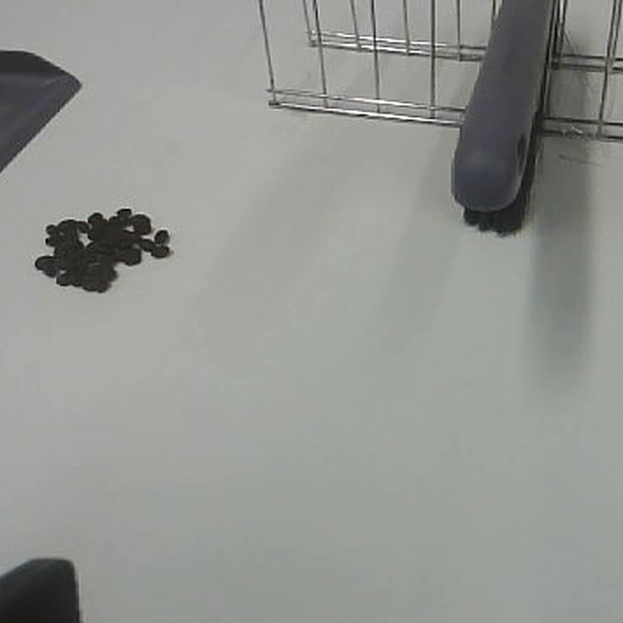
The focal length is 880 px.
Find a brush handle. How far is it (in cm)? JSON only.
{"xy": [492, 150], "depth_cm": 34.3}
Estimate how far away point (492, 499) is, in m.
0.397
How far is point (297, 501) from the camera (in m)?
0.398
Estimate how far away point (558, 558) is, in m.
0.378
